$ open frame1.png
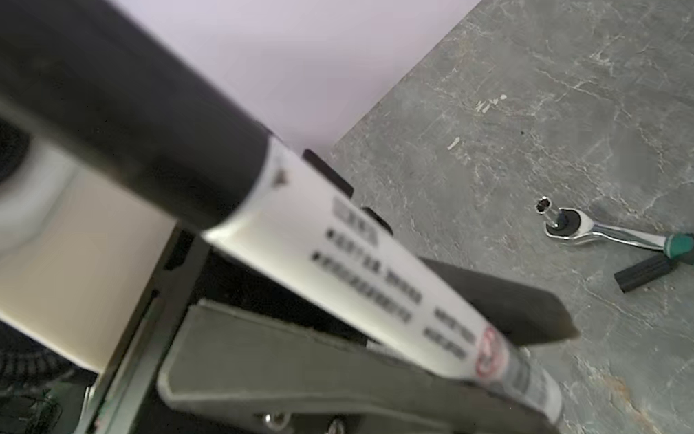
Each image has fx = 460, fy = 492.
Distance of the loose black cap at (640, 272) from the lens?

30.6 centimetres, roughly.

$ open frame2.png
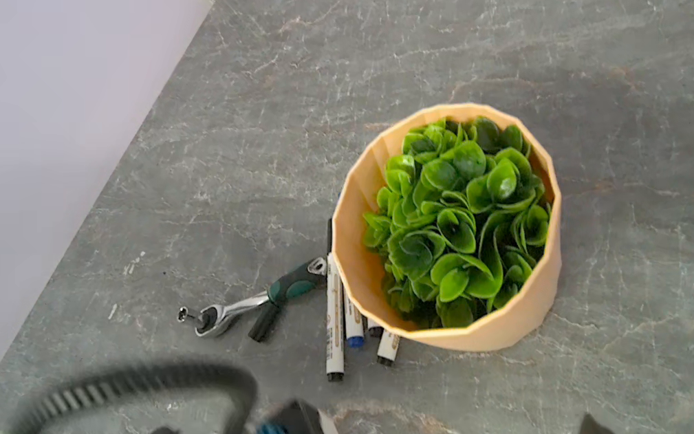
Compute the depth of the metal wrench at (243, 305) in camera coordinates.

46.4 centimetres.

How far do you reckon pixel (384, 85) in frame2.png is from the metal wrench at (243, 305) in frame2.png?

Best guess: 25.8 centimetres.

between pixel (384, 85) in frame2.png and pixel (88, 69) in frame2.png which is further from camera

It would be pixel (88, 69) in frame2.png.

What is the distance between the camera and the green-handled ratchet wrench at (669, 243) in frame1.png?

That's 29.7 centimetres.

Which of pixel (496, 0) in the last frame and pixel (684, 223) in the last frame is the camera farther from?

I'd go with pixel (496, 0) in the last frame.

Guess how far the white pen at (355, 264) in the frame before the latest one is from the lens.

Depth: 5.8 centimetres.

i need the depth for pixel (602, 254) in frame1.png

Depth: 34.0 centimetres.

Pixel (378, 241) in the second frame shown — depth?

The camera is 30.5 centimetres from pixel (378, 241) in the second frame shown.

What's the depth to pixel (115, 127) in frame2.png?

The depth is 72.1 centimetres.

